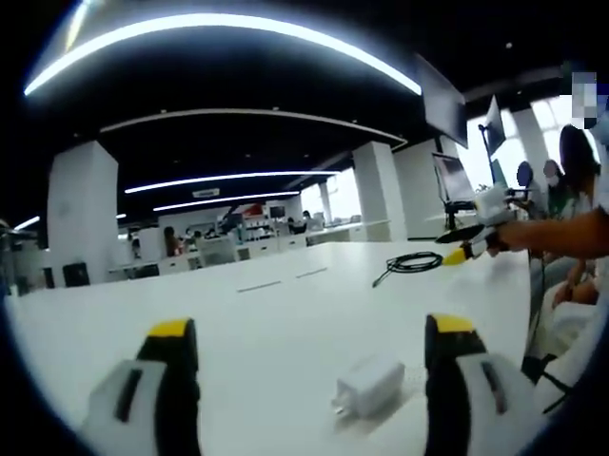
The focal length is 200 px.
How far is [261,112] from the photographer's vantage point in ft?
8.38

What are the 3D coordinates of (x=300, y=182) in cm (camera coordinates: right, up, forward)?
(-23.9, 136.6, 607.3)

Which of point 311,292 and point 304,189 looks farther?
point 304,189

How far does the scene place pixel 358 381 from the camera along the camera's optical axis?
10.9 cm

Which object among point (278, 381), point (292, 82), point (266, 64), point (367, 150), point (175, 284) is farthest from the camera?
point (367, 150)

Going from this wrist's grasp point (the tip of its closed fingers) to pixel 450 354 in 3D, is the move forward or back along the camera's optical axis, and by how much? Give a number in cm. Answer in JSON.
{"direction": "back", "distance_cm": 6.8}

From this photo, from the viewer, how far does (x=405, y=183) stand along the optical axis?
4.99m

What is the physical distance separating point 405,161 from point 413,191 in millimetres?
856

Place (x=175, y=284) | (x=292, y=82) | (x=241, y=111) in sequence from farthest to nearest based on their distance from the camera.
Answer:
(x=241, y=111) → (x=292, y=82) → (x=175, y=284)

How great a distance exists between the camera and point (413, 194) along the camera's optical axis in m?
4.82

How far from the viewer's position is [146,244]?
1.82m

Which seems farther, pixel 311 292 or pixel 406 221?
pixel 406 221

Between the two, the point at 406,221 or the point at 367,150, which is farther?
the point at 406,221

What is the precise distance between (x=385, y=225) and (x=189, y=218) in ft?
17.91

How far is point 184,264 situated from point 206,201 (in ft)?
13.03

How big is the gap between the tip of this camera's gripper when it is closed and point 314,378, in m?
0.11

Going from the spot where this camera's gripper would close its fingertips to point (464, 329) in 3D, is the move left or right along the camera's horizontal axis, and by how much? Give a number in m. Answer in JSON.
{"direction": "right", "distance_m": 0.079}

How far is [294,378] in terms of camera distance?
161mm

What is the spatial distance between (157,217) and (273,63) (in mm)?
5510

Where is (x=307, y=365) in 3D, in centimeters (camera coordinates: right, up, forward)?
(0.0, -15.3, 18.3)

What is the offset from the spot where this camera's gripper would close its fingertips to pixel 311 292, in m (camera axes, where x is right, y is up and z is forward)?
(0.011, -0.096, 0.312)

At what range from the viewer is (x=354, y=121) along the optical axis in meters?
3.39

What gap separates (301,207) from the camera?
6088 millimetres

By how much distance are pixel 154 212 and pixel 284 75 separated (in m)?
5.46

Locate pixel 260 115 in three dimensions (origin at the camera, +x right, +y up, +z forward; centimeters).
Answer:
(-77.8, 182.5, 284.1)

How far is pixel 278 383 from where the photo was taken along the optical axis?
0.507ft

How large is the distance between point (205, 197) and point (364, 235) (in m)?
4.59
